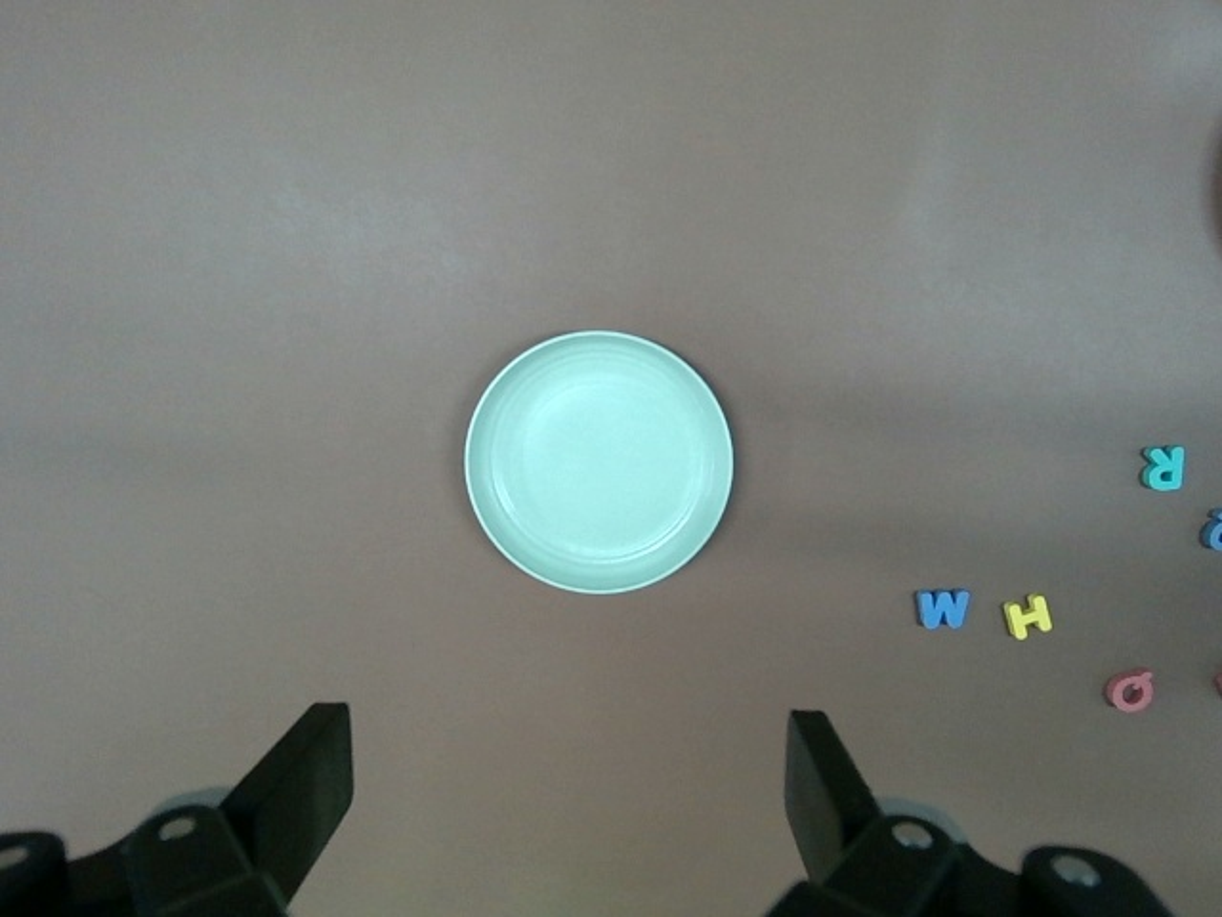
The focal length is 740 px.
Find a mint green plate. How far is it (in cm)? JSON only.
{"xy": [600, 453], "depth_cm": 57.1}
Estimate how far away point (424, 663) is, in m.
0.61
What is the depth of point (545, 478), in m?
0.57
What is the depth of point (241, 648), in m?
0.61
